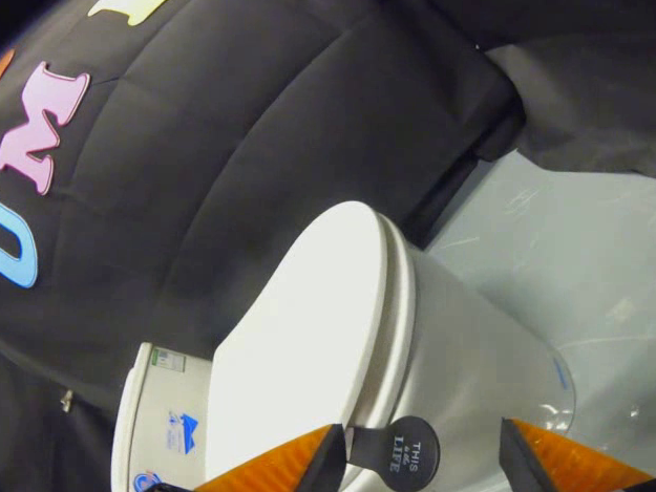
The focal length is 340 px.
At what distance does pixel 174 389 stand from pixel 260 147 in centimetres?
55.1

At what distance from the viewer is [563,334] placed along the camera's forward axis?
40.8 centimetres

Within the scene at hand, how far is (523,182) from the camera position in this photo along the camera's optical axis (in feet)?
2.16

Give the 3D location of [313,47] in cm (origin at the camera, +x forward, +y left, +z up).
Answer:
(59.6, 6.4, 46.4)

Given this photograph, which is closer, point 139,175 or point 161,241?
point 139,175

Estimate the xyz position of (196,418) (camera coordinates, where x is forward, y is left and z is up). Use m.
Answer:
(0.465, 0.234, -0.299)

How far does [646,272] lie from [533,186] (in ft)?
1.13

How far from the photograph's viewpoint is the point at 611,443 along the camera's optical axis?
9.67 inches

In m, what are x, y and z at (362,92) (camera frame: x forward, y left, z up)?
(0.656, -0.050, 0.369)

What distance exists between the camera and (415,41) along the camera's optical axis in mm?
605

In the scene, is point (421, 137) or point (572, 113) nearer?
point (572, 113)

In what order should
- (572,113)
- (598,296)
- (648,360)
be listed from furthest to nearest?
(572,113), (598,296), (648,360)

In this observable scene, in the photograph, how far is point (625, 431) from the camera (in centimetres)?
23.9

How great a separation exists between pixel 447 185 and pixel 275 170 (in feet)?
1.37

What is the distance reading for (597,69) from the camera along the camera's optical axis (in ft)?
1.35

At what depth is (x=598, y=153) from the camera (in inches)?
19.71

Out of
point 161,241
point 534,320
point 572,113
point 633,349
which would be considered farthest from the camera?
point 161,241

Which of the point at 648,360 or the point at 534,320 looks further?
the point at 534,320

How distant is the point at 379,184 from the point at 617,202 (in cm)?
50.1

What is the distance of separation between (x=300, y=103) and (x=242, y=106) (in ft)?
0.39

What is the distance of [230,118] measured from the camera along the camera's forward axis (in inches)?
25.91

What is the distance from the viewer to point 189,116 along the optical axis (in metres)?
0.65

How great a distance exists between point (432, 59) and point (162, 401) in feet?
2.98
